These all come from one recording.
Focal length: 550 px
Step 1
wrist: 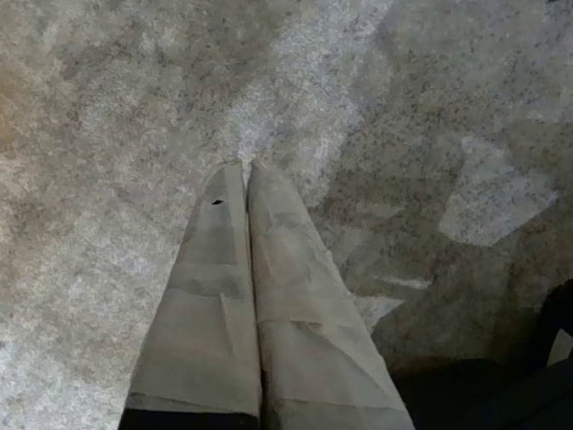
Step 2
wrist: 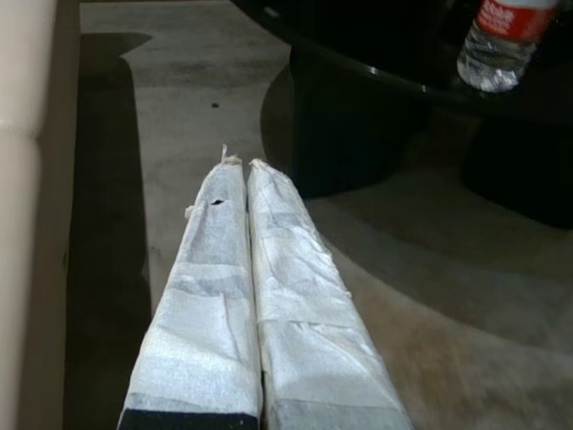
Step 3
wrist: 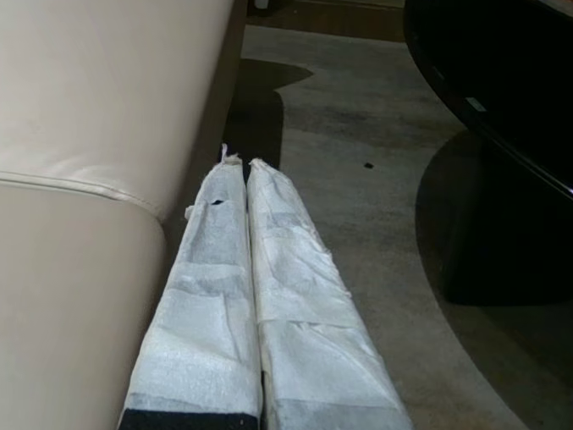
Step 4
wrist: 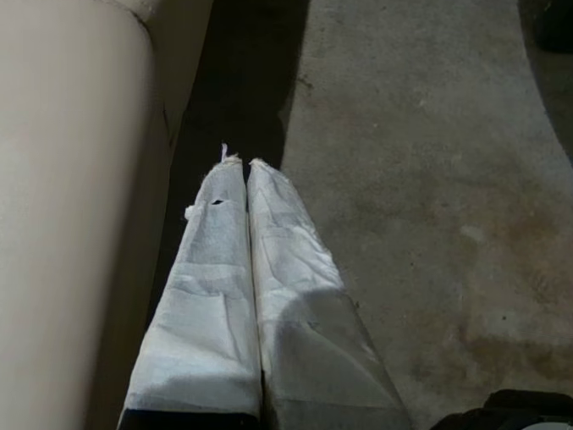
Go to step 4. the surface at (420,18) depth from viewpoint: 76.5 cm
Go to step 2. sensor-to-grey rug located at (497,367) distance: 90.4 cm
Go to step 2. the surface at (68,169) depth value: 72.1 cm
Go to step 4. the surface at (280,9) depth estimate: 74.1 cm
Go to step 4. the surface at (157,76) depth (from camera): 28.3 cm
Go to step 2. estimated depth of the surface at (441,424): 81.9 cm
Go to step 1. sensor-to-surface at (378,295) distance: 52.7 cm
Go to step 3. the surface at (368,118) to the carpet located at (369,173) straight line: 20.9 cm
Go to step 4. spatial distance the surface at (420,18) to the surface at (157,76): 57.2 cm
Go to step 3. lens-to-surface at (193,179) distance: 53.6 cm
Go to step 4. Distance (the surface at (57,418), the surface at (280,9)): 65.0 cm
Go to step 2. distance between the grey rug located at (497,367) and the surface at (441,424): 14.7 cm
